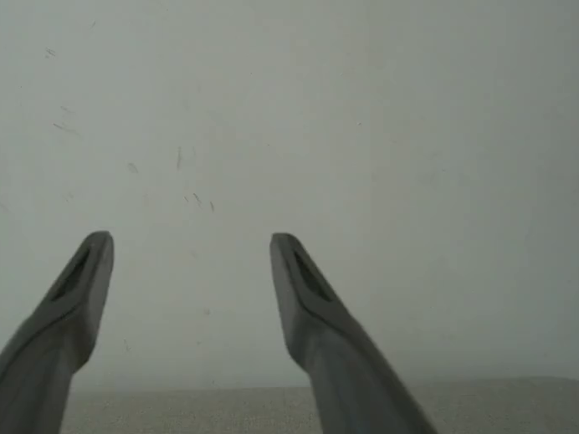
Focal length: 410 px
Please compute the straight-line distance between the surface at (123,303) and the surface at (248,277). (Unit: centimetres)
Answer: 17.9 cm or so.
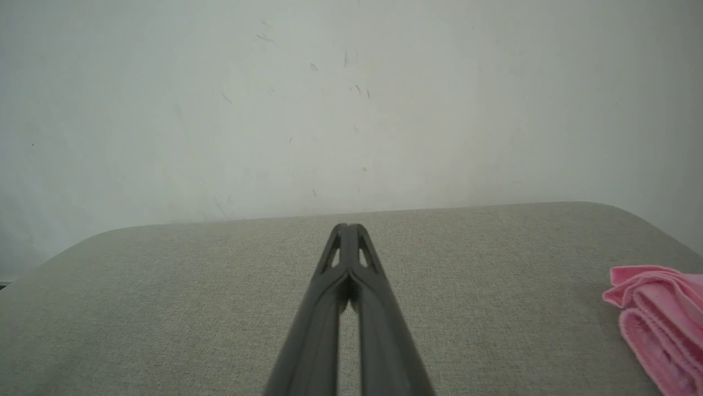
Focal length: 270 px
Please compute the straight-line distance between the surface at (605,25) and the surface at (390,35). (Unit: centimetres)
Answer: 34.2 cm or so.
